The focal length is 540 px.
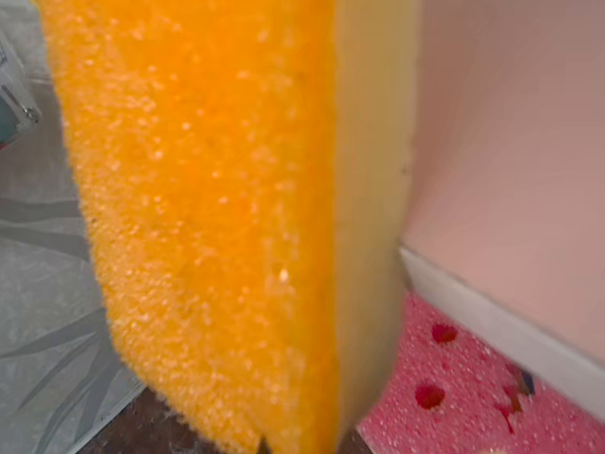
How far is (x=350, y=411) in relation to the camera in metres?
0.088

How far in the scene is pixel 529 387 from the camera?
28.6 centimetres

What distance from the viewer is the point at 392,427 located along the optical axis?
30.6cm

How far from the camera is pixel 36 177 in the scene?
54.2 cm

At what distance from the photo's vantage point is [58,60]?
9.7cm

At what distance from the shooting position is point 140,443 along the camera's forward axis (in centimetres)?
60.3

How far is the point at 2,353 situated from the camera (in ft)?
1.998
